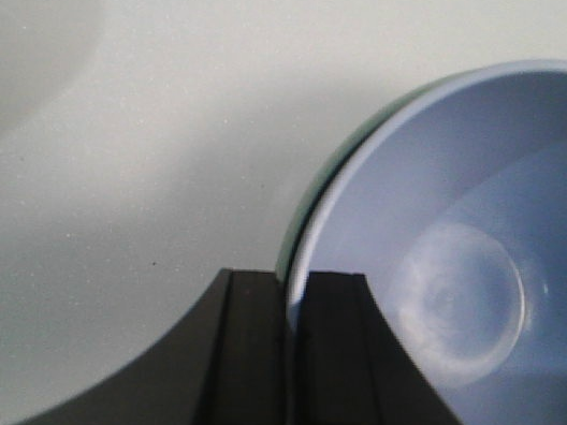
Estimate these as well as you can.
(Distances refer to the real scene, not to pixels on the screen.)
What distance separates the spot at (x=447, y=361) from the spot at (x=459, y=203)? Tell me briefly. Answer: It's about 0.054 meters.
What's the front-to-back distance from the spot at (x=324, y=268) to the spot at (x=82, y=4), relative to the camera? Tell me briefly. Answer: Approximately 0.042 meters.
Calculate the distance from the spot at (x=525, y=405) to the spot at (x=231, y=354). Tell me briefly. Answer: About 0.128 meters.
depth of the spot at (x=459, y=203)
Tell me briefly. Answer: It's 0.171 meters away.
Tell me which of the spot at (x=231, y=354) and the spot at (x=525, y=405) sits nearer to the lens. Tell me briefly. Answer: The spot at (x=231, y=354), I think.
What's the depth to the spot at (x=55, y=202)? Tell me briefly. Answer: Somewhere near 0.194 meters.
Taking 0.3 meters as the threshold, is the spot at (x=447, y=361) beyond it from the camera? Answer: No
